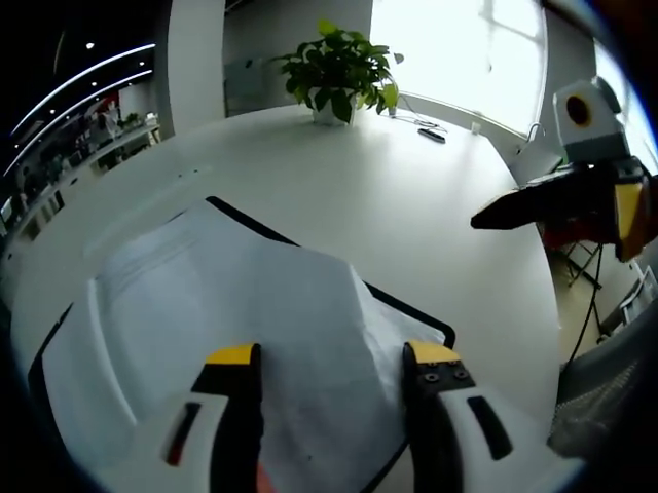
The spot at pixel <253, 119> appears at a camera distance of 72.2 cm.
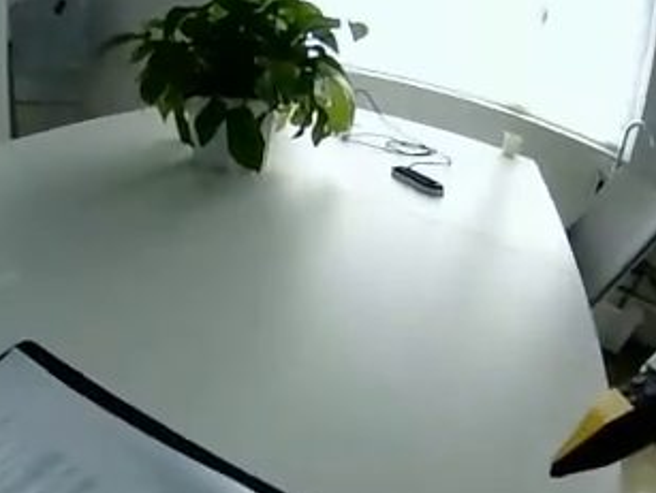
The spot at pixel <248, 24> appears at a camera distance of 63.6 cm.
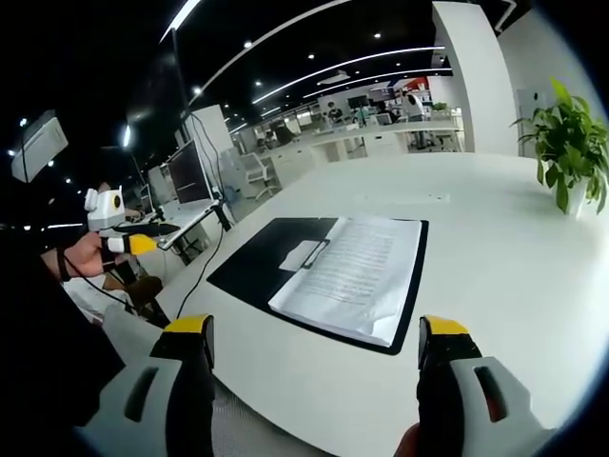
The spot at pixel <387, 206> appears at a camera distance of 53.1 cm.
